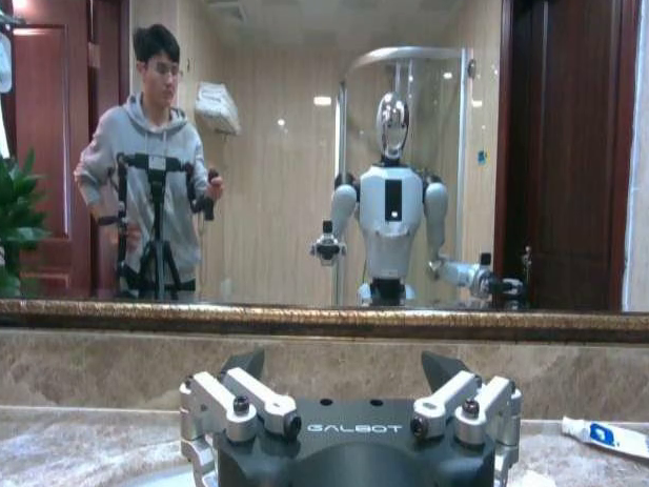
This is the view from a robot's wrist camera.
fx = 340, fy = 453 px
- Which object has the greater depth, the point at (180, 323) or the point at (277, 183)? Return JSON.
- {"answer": "point at (277, 183)"}
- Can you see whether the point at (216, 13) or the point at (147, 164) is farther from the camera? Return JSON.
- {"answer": "point at (216, 13)"}
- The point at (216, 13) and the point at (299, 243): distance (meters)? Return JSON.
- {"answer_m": 1.18}
